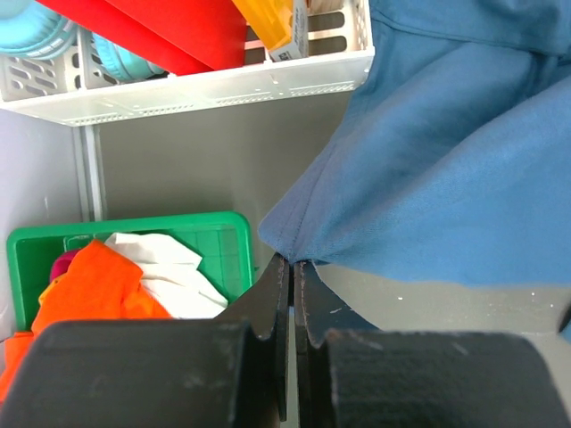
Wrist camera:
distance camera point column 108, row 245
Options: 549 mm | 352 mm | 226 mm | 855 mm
352 mm
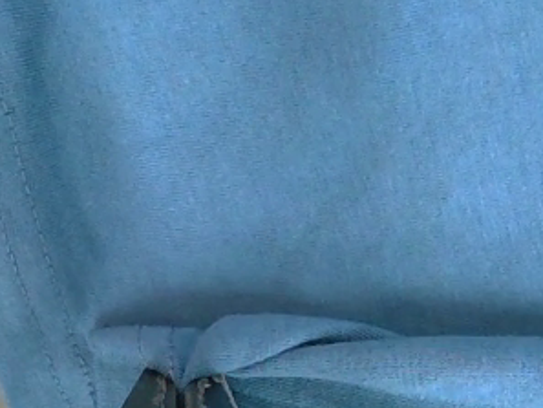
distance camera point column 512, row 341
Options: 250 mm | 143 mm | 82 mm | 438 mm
143 mm
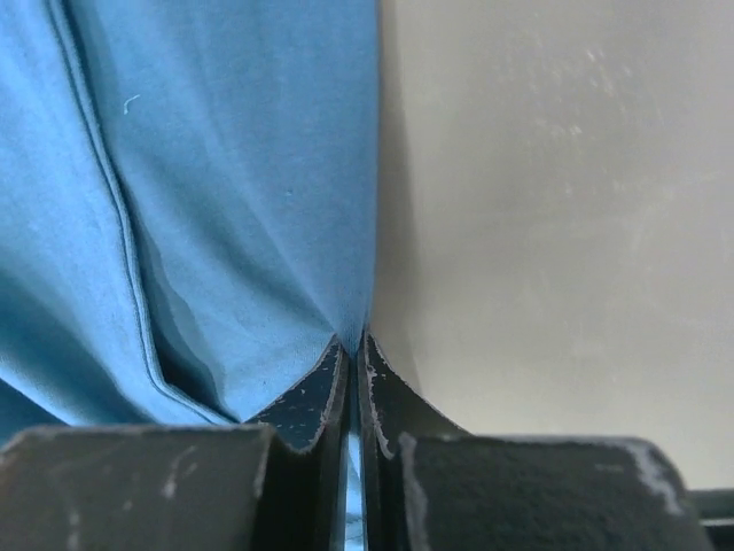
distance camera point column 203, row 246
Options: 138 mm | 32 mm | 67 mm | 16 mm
138 mm
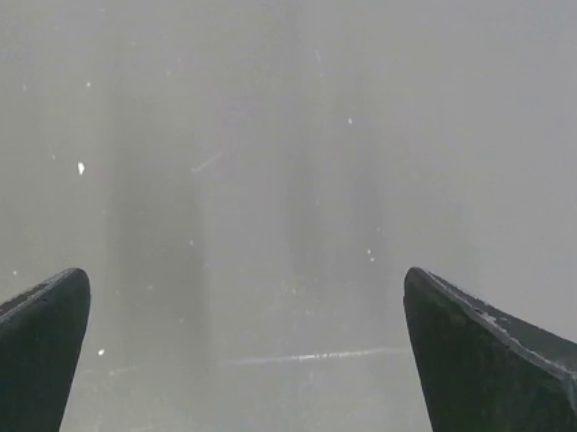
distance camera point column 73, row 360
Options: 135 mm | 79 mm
135 mm
